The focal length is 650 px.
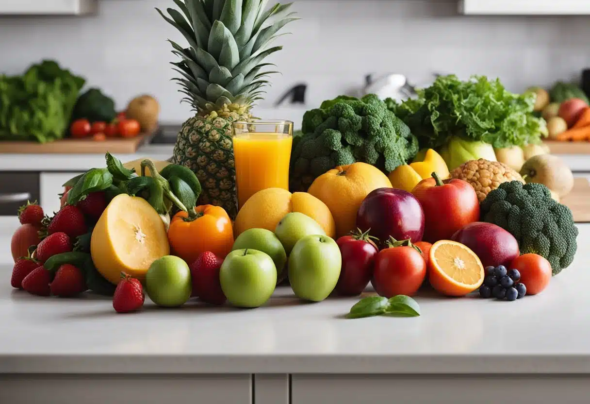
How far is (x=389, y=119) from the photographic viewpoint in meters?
1.59

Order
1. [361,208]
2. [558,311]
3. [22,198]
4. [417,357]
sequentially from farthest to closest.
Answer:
[22,198] > [361,208] > [558,311] > [417,357]

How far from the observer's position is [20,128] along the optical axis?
323cm

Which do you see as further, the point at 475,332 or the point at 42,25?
the point at 42,25

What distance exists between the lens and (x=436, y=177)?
4.41 ft

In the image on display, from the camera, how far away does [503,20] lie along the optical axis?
3.95 meters

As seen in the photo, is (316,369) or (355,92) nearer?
(316,369)

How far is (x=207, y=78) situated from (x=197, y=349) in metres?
0.84

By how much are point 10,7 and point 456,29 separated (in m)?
2.52

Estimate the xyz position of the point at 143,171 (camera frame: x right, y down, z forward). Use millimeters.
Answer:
(-302, -62, 1309)

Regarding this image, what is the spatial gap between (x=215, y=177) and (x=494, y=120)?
1.01 m

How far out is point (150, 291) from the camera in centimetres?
107

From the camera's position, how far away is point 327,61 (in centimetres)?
402

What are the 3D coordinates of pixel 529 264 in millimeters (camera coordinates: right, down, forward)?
(413, 110, 1151)

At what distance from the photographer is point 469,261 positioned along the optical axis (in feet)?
3.80

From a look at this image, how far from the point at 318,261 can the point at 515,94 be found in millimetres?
1362

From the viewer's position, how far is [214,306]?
109 centimetres

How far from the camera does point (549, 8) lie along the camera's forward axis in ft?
11.5

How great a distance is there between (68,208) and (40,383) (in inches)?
14.4

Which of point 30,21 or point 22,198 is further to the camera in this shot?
point 30,21

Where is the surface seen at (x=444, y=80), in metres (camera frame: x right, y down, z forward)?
(0.47, -0.38, 2.07)

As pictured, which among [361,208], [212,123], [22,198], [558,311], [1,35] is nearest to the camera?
[558,311]

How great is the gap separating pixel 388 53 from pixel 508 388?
130 inches
